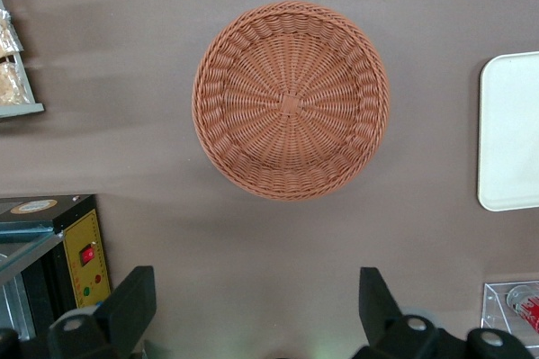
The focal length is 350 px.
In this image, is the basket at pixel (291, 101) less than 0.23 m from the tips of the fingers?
no

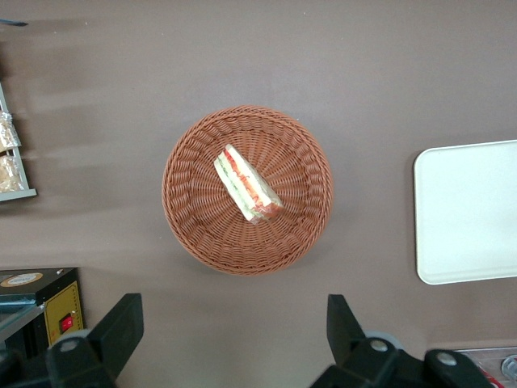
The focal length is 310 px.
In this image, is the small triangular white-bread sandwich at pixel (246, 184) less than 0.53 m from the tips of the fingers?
yes

